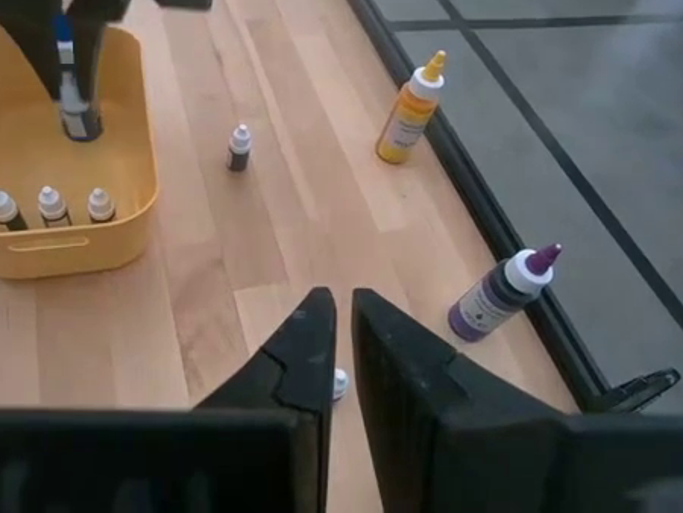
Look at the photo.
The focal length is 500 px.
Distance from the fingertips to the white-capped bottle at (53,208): 30.5 cm.
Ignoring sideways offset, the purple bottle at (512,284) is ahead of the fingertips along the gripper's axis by 20.6 cm.
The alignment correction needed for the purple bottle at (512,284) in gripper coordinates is 14.1 cm right and 9.0 cm down.
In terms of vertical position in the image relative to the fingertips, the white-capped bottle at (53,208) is further up.
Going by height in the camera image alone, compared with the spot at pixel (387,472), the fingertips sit higher.
